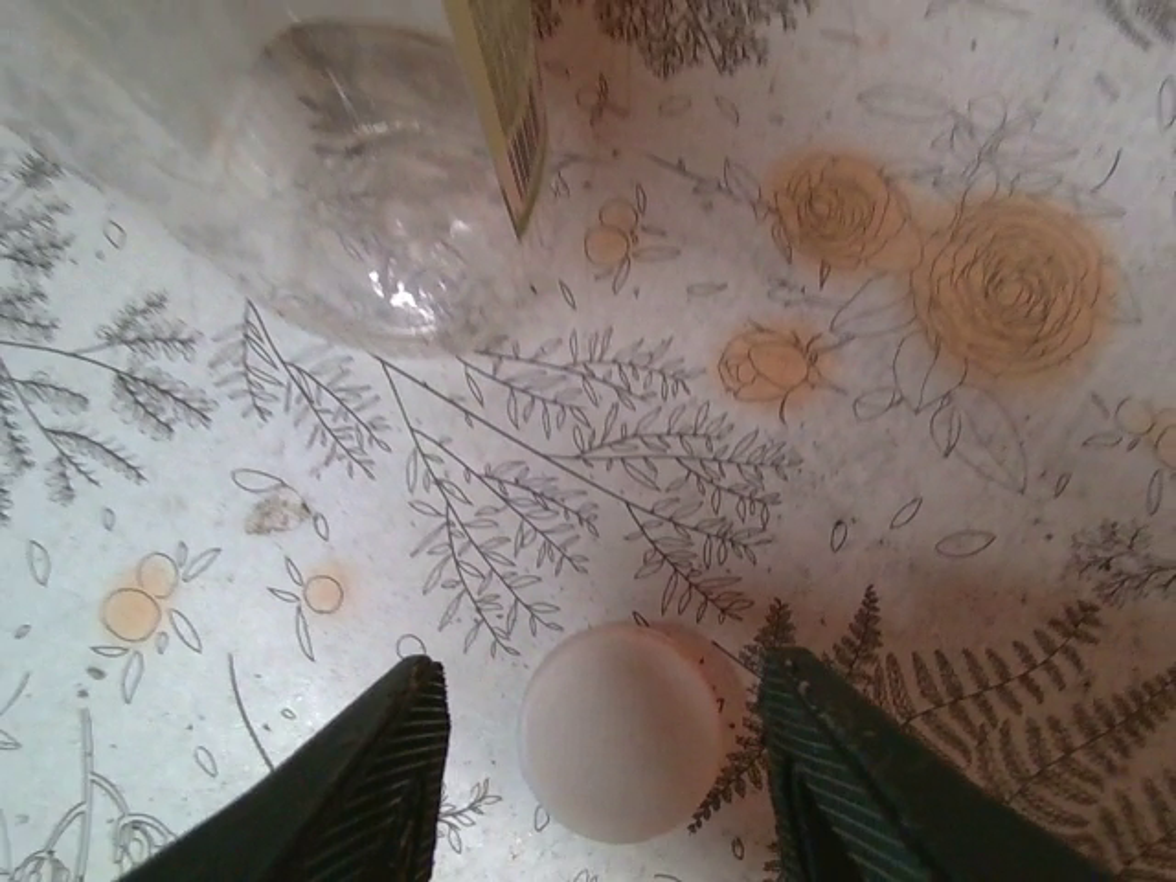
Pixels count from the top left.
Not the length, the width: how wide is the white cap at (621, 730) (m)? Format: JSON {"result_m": 0.04}
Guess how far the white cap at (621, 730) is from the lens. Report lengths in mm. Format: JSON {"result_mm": 143}
